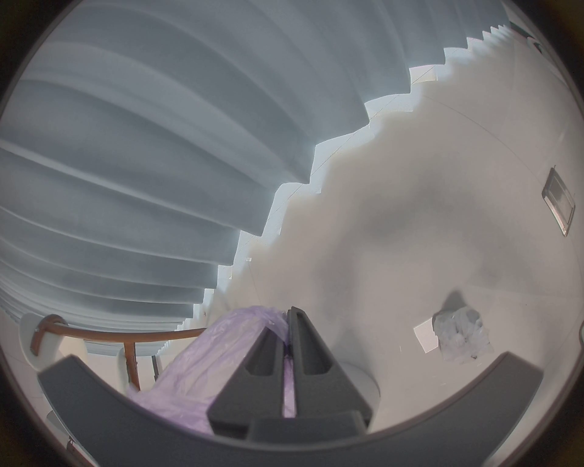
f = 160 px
Q1. Checking: how far is the spot at pixel (169, 170) from the spot at pixel (259, 268)? Report lengths in meters. A rough figure will do.
A1. Roughly 0.39 m.

Q2. From the camera's point of view, which is nearer: the spot at pixel (151, 188) or the spot at pixel (219, 235)?
A2. The spot at pixel (151, 188).

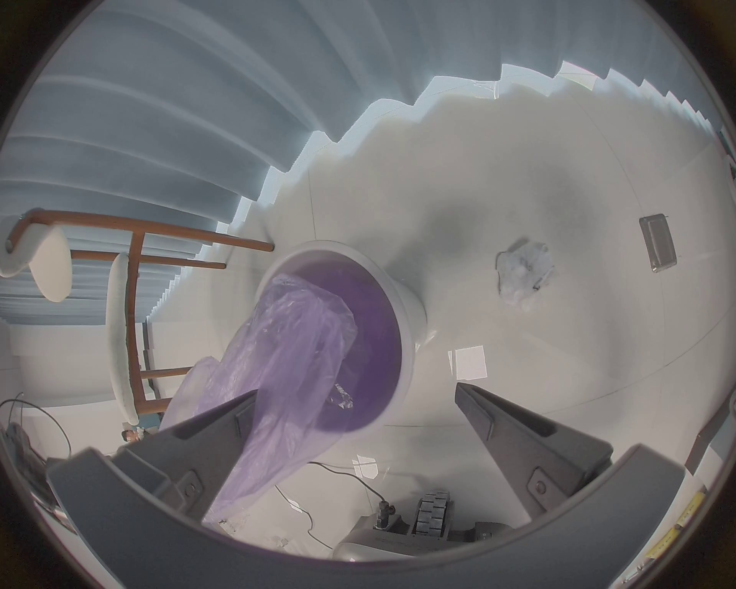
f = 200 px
Q3. Checking: how far is the spot at pixel (272, 219) from the spot at pixel (214, 216)? Report lengths in meters. A rough figure will do.
A3. Roughly 0.27 m.

Q4. From the camera's point of view, which is nearer: the spot at pixel (386, 468) or the spot at pixel (272, 219)?
A4. The spot at pixel (386, 468).

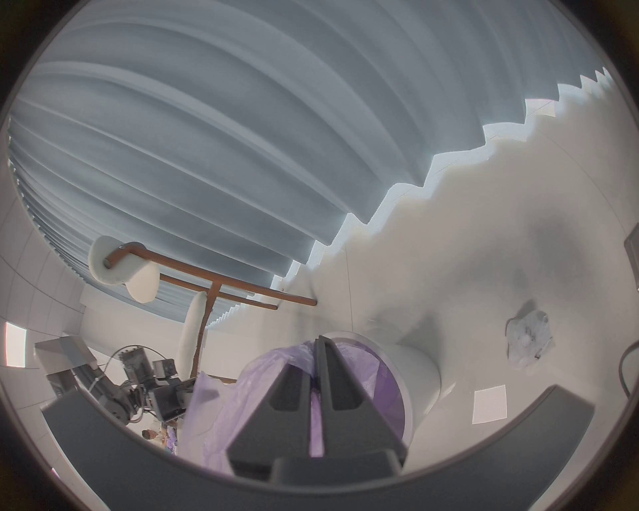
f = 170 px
Q5. Checking: how far is the spot at pixel (194, 254) from the spot at pixel (414, 219)? Report lengths in meters. A rough figure will do.
A5. Roughly 0.97 m.

Q6. From the camera's point of view, which is nearer: the spot at pixel (313, 328) or the spot at pixel (194, 254)?
A6. The spot at pixel (313, 328).

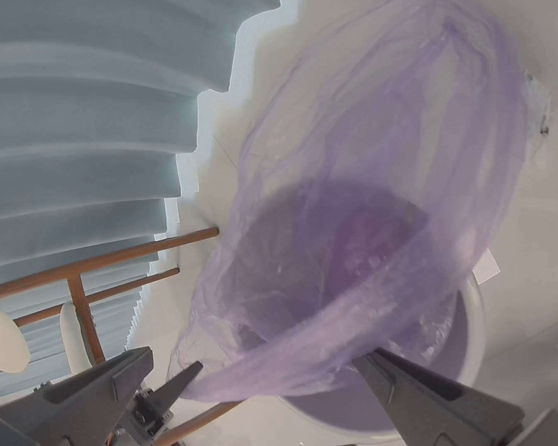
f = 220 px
Q7. Checking: how far is the spot at pixel (145, 132) from the spot at pixel (184, 286)? Report lengths in meters. A rough figure will do.
A7. Roughly 0.59 m.

Q8. From the camera's point of view, which is nearer: the spot at pixel (280, 410) or the spot at pixel (355, 400)?
A8. The spot at pixel (355, 400).

